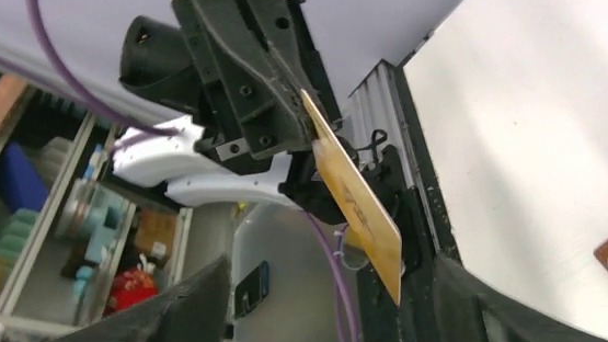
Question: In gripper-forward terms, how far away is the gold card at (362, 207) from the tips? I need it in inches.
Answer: 1.0

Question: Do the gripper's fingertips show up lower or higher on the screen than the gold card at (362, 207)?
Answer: lower

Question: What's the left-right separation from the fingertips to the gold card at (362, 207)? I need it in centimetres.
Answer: 1.1 to the right

